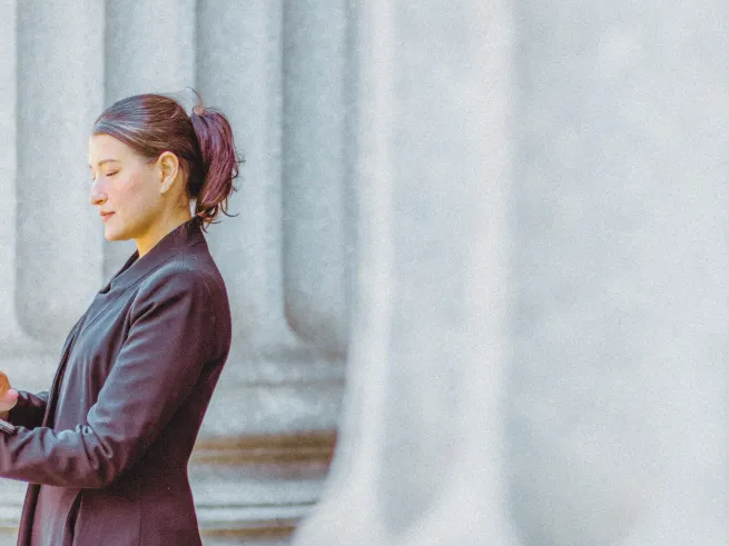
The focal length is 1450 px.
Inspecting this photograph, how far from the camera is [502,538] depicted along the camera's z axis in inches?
145

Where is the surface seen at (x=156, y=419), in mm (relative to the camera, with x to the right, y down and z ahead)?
(-885, 626, 6185)

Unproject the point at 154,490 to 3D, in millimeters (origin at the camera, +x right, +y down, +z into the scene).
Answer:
(-958, 995, 6617)

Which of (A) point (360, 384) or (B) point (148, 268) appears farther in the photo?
(B) point (148, 268)

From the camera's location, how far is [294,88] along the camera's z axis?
1102cm

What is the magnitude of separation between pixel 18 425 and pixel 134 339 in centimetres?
148

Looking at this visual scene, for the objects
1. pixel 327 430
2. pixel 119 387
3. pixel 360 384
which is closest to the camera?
pixel 360 384

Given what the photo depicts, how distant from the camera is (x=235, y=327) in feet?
35.3

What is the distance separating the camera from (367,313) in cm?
437

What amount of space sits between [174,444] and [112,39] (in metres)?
4.89

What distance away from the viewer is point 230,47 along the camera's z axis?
10.8 m

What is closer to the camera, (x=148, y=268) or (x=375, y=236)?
(x=375, y=236)

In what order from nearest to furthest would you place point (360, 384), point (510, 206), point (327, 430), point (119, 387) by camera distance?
point (510, 206)
point (360, 384)
point (119, 387)
point (327, 430)

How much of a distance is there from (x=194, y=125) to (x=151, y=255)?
2.13 ft

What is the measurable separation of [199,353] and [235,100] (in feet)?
15.6

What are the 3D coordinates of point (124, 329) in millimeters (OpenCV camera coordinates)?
(-1076, 255, 6526)

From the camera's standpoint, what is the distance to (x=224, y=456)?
10394 mm

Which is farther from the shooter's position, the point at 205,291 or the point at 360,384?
the point at 205,291

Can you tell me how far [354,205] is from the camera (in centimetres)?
1116

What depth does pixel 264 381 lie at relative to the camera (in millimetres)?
10550

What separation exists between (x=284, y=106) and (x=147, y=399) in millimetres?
5184

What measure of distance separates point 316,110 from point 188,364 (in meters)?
5.05

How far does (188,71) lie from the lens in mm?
10691
